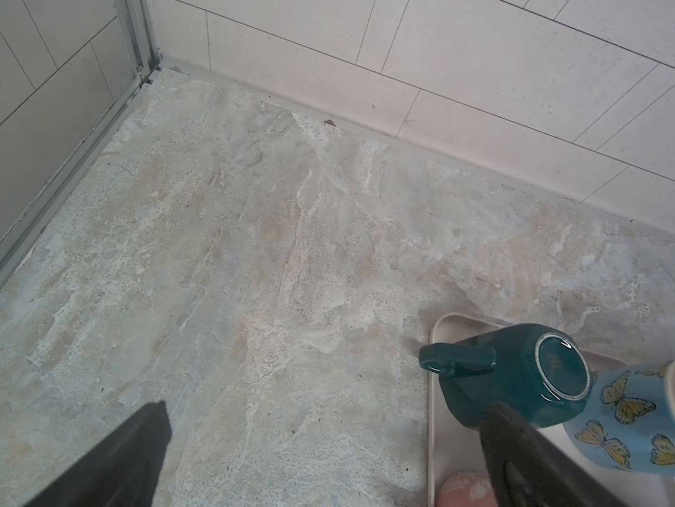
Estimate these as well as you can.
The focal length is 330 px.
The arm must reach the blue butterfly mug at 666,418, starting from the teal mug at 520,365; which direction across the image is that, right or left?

Right.

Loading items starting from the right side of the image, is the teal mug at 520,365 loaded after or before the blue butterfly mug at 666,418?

After.

